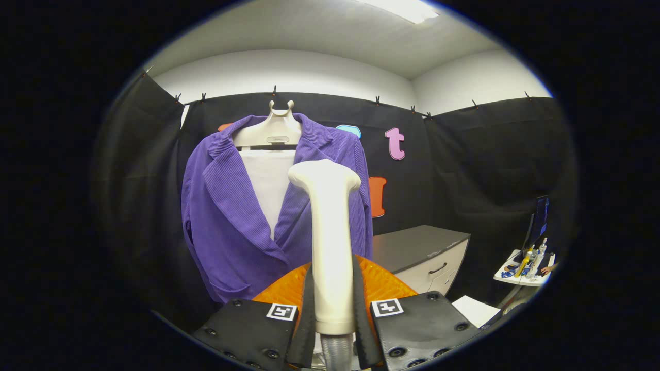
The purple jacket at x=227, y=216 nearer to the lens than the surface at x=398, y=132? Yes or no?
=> yes
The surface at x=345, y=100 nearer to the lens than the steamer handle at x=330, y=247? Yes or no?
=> no
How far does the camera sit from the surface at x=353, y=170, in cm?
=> Its depth is about 38.1 cm.
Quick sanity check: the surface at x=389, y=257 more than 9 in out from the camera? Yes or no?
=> yes
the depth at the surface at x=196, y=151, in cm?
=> Depth: 29.1 cm.
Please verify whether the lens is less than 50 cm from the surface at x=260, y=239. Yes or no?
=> yes
